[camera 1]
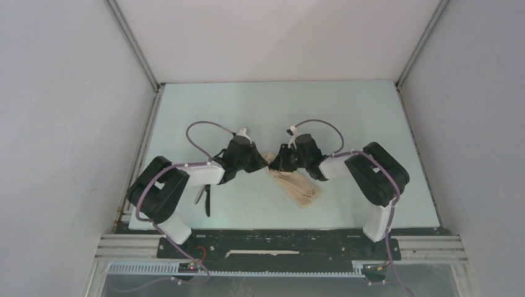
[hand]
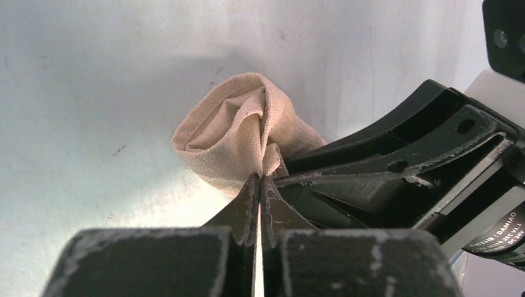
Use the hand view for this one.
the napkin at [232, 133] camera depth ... 0.134 metres
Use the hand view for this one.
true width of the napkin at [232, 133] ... 0.066 metres
